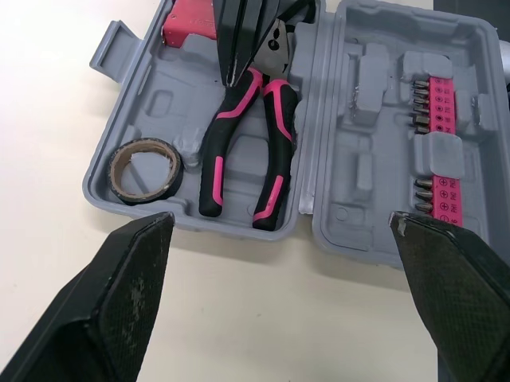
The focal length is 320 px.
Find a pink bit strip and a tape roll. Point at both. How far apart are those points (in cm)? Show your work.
Pink bit strip: at (264, 214), depth ≈ 16.6 cm
Tape roll: at (144, 145), depth ≈ 18.6 cm
Difference in the image plane ≈ 8.1 cm
Depth difference = 18.6 - 16.6 = 2.0 cm
Straight-line distance = √(difference in the image plane² + depth difference²) = √(8.1² + 2.0²) = 8.3 cm
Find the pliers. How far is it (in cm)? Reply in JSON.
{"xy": [280, 97], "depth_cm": 19.4}
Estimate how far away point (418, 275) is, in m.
0.084
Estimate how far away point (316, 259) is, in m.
0.177
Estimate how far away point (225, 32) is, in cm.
15.7
